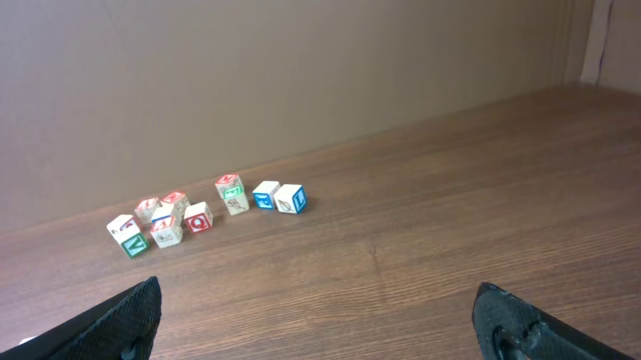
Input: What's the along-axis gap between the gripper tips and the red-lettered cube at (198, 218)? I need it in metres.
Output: Approx. 0.324 m.
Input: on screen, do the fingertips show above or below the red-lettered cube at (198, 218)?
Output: In the photo, the fingertips are below the red-lettered cube at (198, 218).
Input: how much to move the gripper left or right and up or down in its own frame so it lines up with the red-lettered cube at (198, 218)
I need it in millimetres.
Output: The sideways and vertical offset from the gripper's axis to the red-lettered cube at (198, 218) is 171 mm to the left and 172 mm down.
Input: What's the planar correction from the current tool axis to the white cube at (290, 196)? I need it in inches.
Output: To line the gripper up with the white cube at (290, 196) in its own frame, it should move 1.5 in to the left and 5.2 in down.
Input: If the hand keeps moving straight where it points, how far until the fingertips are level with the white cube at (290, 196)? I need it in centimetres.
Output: 31.5 cm forward.
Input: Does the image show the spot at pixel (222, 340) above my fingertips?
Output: No.
